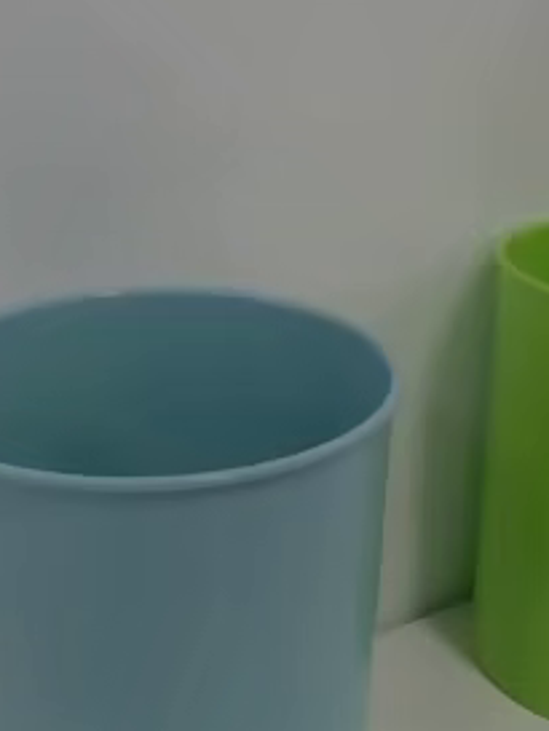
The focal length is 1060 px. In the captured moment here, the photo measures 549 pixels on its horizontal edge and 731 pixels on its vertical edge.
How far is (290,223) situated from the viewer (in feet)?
1.53

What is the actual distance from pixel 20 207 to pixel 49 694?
18.1 cm

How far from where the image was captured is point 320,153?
0.46 metres

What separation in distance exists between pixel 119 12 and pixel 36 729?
0.25m

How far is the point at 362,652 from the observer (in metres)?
0.37

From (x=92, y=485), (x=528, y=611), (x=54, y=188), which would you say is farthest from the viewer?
(x=528, y=611)

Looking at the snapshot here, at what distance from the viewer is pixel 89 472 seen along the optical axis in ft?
1.43

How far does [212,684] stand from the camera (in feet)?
1.06

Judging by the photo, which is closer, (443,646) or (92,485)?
(92,485)

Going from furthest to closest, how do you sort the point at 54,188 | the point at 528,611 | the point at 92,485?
the point at 528,611 > the point at 54,188 > the point at 92,485

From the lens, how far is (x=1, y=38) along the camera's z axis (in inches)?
15.12

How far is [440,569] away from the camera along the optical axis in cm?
59.0

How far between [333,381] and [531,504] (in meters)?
0.14

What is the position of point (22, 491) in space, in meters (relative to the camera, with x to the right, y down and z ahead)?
(-0.068, 0.035, 0.294)

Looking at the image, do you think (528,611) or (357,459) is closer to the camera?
(357,459)

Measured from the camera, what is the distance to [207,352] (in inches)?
16.97

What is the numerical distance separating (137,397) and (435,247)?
0.17 m

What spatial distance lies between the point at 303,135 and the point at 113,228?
0.09 meters

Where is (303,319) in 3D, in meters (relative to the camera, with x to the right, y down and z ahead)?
(0.012, -0.017, 0.410)

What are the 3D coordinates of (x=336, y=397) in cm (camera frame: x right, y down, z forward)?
(2.4, 1.3, 39.9)

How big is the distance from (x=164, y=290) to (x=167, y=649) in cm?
16.3

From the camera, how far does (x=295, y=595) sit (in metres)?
0.32
